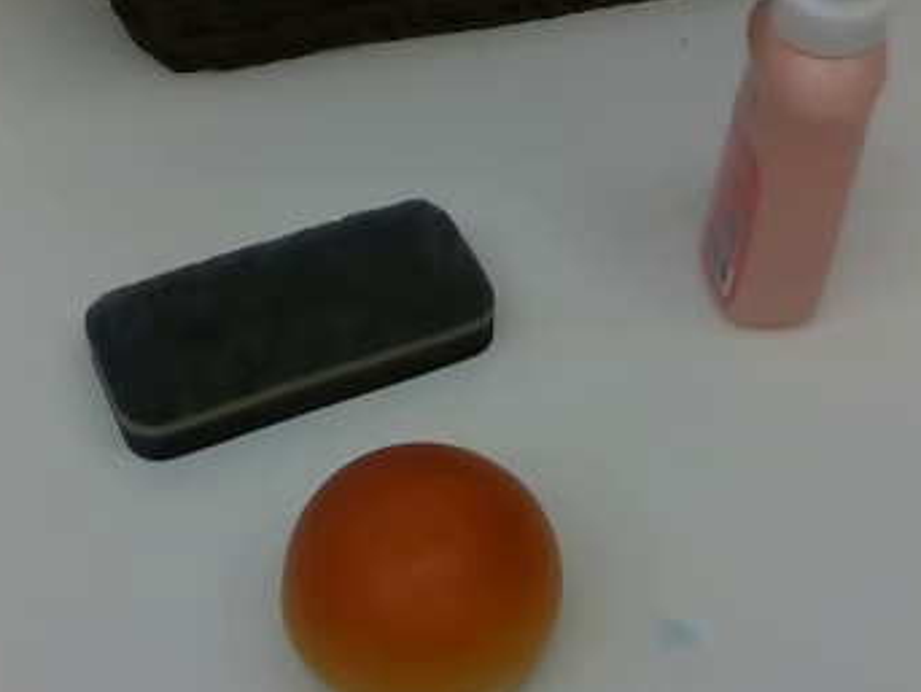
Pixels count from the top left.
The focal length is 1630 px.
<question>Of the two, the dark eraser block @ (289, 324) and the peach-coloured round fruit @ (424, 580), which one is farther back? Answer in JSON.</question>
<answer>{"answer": "dark eraser block"}</answer>
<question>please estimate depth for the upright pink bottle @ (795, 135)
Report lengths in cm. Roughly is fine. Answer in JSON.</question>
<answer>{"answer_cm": 42}</answer>
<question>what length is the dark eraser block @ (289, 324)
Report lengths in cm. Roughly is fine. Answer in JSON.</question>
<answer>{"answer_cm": 11}</answer>
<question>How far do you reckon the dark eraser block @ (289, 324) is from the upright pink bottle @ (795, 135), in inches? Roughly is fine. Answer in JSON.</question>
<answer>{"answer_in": 6}</answer>
